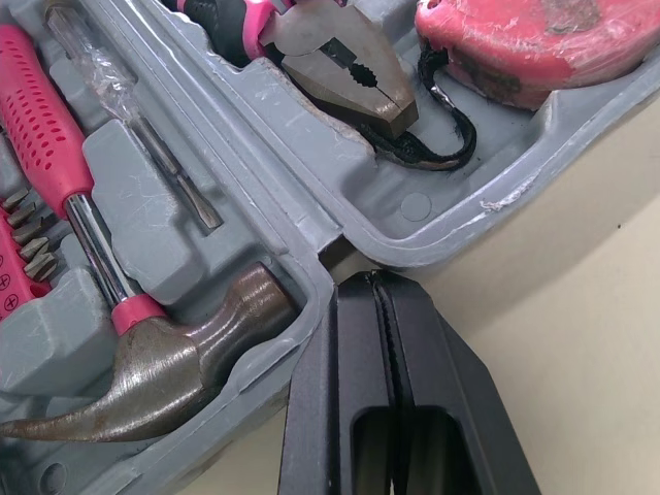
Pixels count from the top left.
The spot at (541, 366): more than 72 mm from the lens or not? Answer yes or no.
Yes.
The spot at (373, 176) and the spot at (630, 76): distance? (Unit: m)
0.058
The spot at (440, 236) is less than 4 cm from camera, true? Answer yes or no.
No.
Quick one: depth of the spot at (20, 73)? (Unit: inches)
5.7
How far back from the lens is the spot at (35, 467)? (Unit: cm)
11.0
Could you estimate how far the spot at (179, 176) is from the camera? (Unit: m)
0.120
